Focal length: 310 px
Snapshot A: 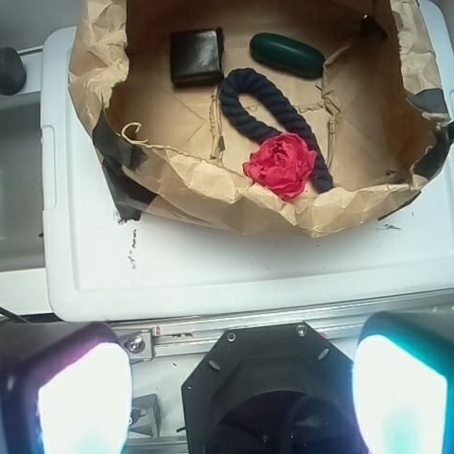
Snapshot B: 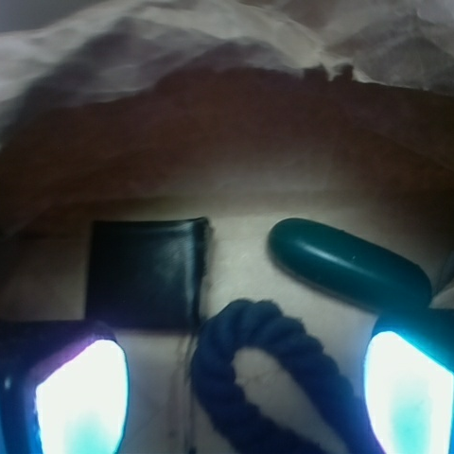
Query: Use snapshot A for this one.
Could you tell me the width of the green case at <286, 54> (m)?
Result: 0.029 meters or so.
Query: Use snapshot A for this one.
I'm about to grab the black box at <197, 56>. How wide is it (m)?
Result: Close to 0.045 meters.
